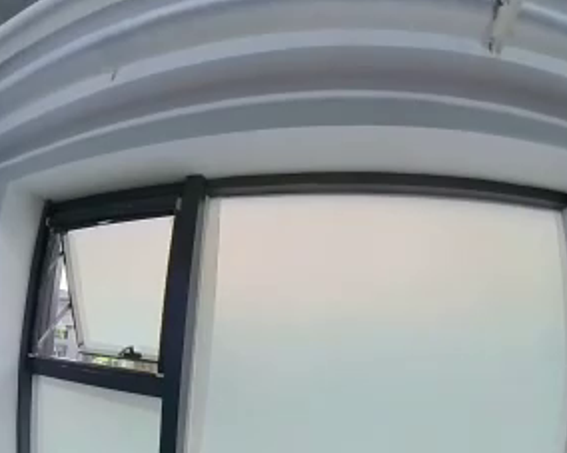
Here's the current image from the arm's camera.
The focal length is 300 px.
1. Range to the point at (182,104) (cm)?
approx. 114.7 centimeters
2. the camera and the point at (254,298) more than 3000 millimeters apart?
no
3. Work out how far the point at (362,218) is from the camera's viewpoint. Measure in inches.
approx. 48.9 inches
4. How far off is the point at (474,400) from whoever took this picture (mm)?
approx. 903 millimeters
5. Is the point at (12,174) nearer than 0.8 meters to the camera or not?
no
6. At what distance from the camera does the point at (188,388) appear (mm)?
approx. 1002 millimeters
